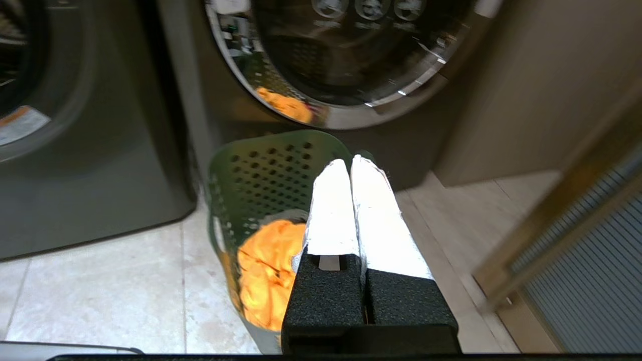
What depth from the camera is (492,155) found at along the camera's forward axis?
944 millimetres

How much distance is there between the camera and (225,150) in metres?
0.635

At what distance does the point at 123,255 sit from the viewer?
0.784 m

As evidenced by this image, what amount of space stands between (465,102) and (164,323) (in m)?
0.853

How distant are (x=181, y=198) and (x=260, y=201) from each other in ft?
0.673

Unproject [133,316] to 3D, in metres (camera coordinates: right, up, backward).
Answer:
(-0.411, -0.289, -0.692)

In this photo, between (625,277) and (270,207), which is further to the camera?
(270,207)

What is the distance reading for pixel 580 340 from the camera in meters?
0.604

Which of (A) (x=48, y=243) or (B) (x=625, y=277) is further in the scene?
(A) (x=48, y=243)

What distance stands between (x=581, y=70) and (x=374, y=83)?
534mm

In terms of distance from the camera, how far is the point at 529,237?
67.3 cm

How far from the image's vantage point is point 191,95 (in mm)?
610

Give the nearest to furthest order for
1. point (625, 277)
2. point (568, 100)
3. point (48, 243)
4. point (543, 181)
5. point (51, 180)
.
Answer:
point (625, 277) → point (51, 180) → point (48, 243) → point (568, 100) → point (543, 181)

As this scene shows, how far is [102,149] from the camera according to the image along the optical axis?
0.628 m

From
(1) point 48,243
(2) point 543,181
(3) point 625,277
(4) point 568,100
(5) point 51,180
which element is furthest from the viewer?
(2) point 543,181

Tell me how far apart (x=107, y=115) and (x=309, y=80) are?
37.6cm

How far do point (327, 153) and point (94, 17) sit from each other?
0.462m

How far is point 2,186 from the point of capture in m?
0.608

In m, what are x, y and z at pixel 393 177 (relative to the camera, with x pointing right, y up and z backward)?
(0.200, 0.012, -0.949)

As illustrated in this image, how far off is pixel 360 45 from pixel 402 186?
48.3 centimetres

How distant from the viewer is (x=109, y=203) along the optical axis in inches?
28.46

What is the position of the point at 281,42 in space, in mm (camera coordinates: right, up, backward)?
(-74, 239, -559)

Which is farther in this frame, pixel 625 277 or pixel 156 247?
pixel 156 247
